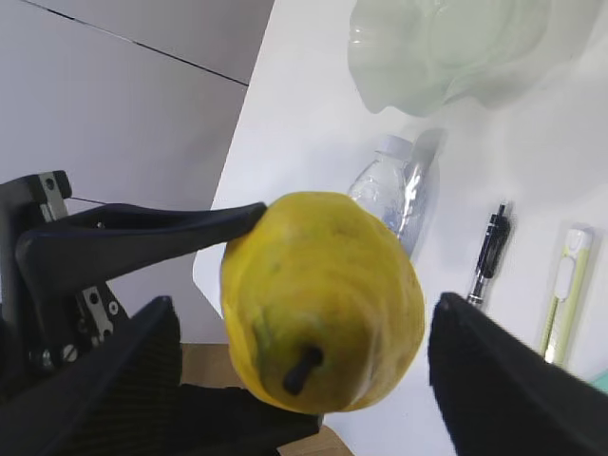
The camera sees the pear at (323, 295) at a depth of 11.6 cm.
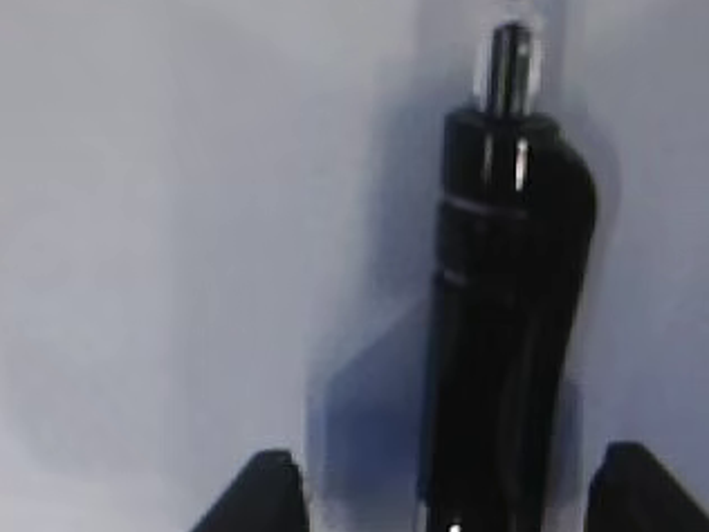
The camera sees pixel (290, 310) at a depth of 12.2 cm.
